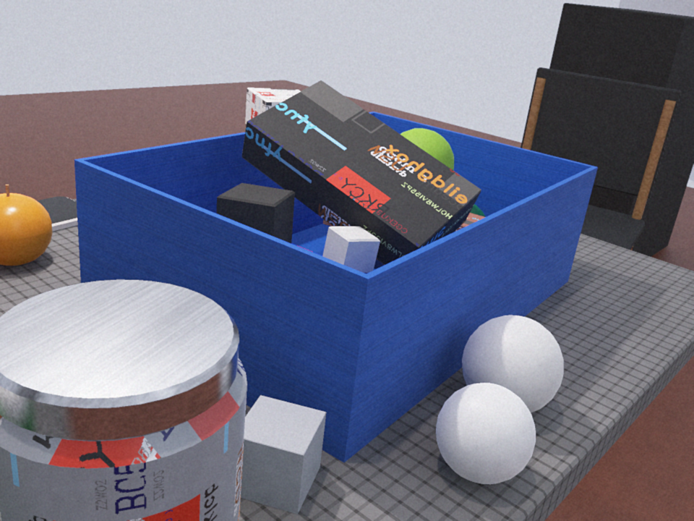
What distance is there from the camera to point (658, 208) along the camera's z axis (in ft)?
9.628

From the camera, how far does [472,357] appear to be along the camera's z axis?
17.50 inches

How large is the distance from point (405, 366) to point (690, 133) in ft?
9.665

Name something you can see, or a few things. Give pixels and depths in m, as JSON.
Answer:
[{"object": "cube", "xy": [352, 247], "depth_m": 0.471}, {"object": "block", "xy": [281, 453], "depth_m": 0.346}]

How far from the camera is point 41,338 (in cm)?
21.4

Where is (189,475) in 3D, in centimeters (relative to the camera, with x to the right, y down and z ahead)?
(-4.8, 6.6, 20.9)

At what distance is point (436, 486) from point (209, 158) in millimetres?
340

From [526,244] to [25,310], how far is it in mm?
406

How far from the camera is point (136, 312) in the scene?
0.772 feet

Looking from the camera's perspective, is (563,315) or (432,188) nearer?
(432,188)

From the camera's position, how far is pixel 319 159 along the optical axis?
1.674 feet

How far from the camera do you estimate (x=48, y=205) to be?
2.315 feet

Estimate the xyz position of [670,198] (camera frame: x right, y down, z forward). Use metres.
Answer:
(1.449, -0.277, 3.035)

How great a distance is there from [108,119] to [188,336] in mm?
4563

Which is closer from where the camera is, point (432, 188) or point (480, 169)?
point (432, 188)

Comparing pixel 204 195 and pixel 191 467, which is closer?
pixel 191 467

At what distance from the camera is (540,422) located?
0.458m

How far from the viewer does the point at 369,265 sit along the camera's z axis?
486 mm
